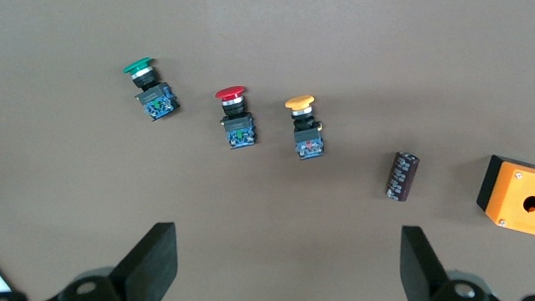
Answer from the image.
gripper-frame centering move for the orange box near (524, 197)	10.8 in to the right; 4.1 in down
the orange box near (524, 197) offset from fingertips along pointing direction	12.0 in
